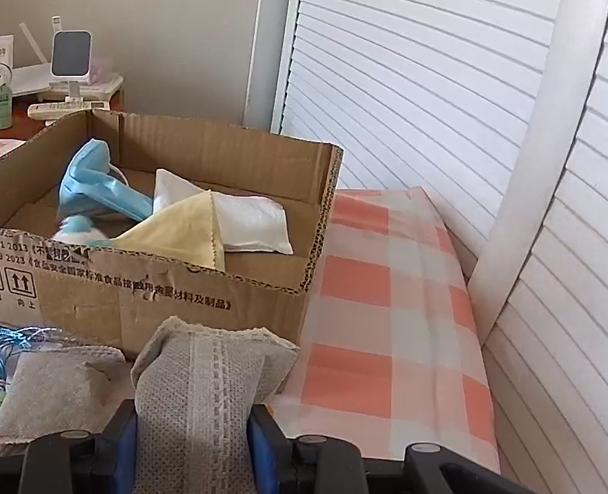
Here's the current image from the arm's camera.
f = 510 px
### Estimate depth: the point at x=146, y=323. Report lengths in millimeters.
273mm

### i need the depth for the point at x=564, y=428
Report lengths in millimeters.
346mm

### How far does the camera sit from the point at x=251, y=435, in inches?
4.7in

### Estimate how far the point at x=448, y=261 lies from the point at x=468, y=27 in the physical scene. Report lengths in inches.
10.0in

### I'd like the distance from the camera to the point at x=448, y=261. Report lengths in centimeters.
47.9cm

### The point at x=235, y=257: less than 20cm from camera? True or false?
false

